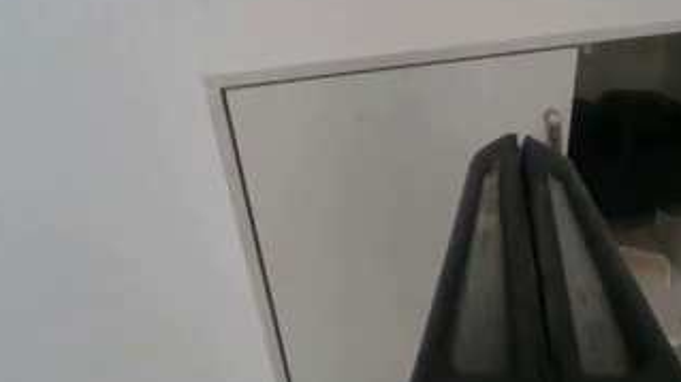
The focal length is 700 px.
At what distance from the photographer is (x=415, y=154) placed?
0.541 metres

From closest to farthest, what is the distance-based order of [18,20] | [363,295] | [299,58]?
[299,58]
[363,295]
[18,20]

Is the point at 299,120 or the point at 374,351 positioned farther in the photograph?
the point at 374,351

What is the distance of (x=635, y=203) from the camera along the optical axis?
66.9 cm

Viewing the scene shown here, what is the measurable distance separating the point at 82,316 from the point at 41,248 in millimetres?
126

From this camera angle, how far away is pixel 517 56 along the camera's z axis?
0.505 meters

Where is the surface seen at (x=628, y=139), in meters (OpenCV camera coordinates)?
(0.322, -0.057, 0.737)

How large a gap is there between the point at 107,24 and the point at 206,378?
574 mm

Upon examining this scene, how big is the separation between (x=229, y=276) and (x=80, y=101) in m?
0.309

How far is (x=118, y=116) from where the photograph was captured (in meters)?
0.844

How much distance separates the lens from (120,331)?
1.038m

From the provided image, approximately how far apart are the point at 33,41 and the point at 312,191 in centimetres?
40.9

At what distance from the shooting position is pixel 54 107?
0.830m

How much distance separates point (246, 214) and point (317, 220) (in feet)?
0.182

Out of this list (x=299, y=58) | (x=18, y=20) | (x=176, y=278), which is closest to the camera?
(x=299, y=58)

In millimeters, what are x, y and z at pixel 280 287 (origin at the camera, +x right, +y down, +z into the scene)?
(-46, 80, 595)

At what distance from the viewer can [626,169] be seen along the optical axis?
705 mm

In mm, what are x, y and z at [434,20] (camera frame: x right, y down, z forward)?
(74, -131, 531)

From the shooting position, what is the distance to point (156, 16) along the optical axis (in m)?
0.781

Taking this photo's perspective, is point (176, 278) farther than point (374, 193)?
Yes

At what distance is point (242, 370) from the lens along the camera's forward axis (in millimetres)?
1125

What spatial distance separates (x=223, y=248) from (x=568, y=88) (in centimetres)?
57.6
